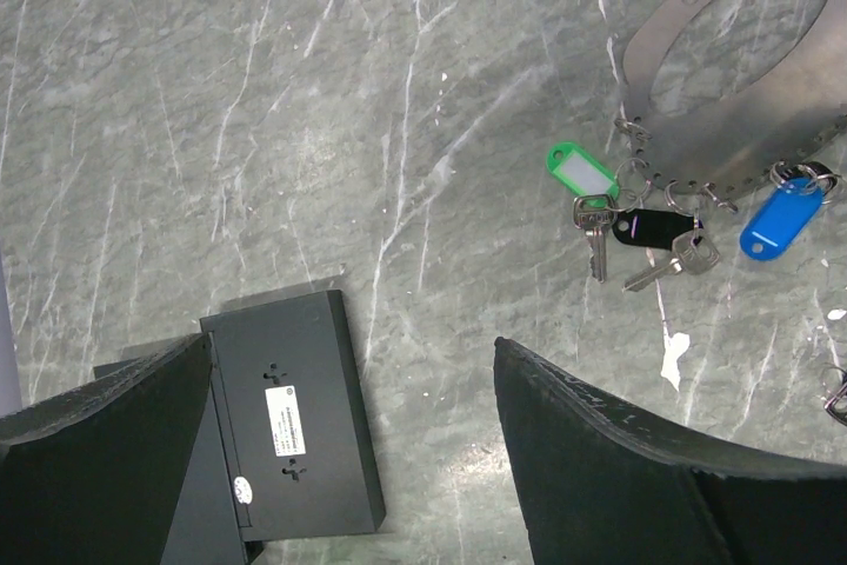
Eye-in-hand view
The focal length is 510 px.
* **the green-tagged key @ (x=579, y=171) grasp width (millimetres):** 23
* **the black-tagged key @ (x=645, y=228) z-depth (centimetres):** 30
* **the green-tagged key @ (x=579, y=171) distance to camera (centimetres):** 31
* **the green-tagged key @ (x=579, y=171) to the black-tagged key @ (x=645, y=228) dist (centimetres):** 5
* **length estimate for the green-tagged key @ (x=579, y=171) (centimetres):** 4
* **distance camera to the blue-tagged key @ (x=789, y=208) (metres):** 0.28
